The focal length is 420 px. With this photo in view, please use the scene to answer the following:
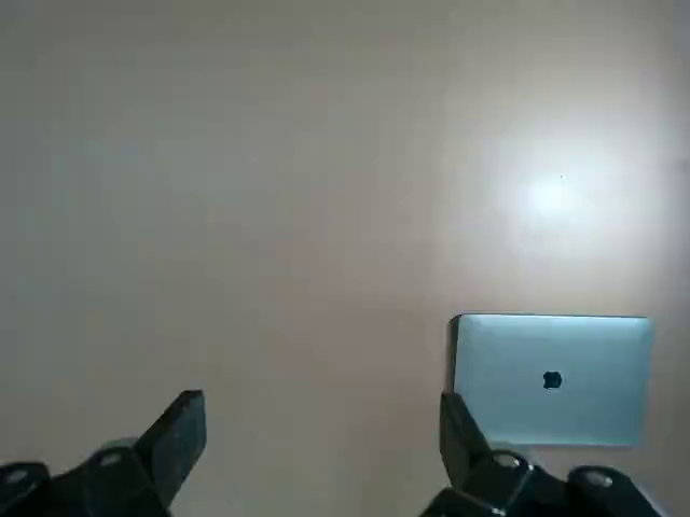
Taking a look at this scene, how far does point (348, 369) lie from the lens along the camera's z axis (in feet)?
2.13

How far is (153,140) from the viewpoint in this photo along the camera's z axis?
602 mm

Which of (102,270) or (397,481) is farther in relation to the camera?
(397,481)

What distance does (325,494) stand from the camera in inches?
26.68

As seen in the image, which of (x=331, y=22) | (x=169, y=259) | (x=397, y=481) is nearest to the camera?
(x=331, y=22)

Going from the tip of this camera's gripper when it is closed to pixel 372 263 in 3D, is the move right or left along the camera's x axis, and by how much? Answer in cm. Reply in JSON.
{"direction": "right", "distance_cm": 4.7}

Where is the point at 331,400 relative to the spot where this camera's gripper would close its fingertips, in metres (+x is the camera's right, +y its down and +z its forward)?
(-0.016, 0.163, 0.501)

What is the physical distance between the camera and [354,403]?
2.157 feet

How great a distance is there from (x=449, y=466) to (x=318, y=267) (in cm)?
51.2

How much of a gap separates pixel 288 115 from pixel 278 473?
1.828 feet

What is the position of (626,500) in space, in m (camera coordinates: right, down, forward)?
(0.057, 0.048, 0.084)

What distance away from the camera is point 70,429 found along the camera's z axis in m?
0.66

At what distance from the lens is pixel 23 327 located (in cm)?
63.7

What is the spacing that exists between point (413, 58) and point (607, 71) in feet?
0.92

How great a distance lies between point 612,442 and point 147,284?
2.528ft

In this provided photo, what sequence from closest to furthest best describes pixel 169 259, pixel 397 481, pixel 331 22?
pixel 331 22 < pixel 169 259 < pixel 397 481

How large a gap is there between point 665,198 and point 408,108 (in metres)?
0.41

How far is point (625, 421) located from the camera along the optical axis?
657 mm

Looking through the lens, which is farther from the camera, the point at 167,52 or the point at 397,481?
the point at 397,481

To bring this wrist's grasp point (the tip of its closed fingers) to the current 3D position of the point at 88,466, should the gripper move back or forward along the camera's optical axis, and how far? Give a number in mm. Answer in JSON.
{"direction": "back", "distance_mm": 60}

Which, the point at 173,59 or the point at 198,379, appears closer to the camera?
the point at 173,59

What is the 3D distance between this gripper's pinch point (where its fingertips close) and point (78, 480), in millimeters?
81

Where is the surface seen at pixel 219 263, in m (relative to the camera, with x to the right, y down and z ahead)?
(-0.191, -0.002, 0.627)

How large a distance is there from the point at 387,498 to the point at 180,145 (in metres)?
0.64

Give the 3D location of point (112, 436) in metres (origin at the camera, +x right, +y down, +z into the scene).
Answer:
(-0.374, 0.276, 0.662)

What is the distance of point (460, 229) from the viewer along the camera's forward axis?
62.3cm

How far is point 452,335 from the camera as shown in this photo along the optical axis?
2.113 ft
